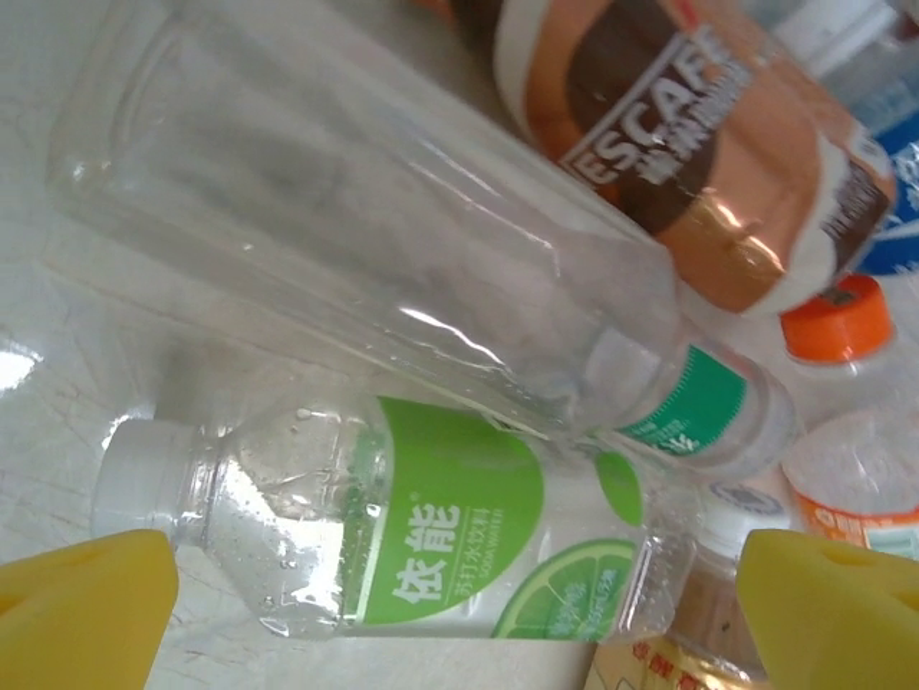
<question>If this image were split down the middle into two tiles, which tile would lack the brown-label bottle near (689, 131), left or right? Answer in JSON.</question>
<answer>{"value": "left"}</answer>
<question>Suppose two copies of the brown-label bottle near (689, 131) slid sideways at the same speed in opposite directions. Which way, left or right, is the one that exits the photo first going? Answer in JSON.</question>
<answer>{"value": "right"}</answer>
